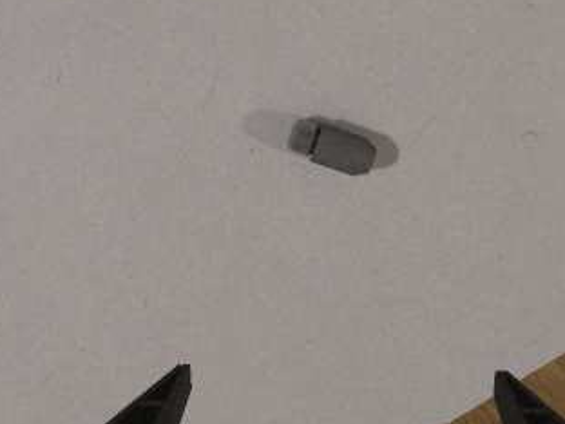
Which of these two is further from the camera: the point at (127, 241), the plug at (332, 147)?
That would be the point at (127, 241).
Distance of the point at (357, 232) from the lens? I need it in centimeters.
It's roughly 34.4 cm from the lens.
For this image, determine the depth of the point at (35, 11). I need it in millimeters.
312 mm or so.
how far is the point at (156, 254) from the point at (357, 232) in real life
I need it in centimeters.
Just about 11.5 cm.
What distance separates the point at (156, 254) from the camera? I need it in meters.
The camera is 0.363 m from the point at (156, 254).
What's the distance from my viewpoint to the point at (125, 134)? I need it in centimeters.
Roughly 33.4 cm.
